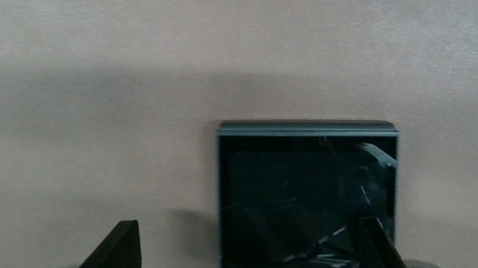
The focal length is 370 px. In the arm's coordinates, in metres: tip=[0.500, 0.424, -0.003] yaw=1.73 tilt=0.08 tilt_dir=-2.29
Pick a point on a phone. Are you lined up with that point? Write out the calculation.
Phone: pixel (306, 219)
Going straight down, the gripper lands at: (250, 226)
Gap right in the picture: about 0.024 m
Gap up in the picture: about 0.010 m
Picture right, in the arm's axes = (cos(yaw), sin(yaw)) = (cos(1.73), sin(1.73)) = (-0.159, 0.987)
Picture up, in the arm's axes = (-sin(yaw), cos(yaw)) = (-0.987, -0.159)
Move = gap right * picture right + gap up * picture up = 0.024 * (-0.159, 0.987) + 0.010 * (-0.987, -0.159) = (-0.014, 0.022) m
Target = tip + move = (0.500, 0.424) + (-0.014, 0.022) = (0.486, 0.446) m
Distance to move = sqrt((-0.014)^2 + 0.022^2) = 0.026 m
Lined up (within 0.02 m)? 0.026 >= 0.02, so no
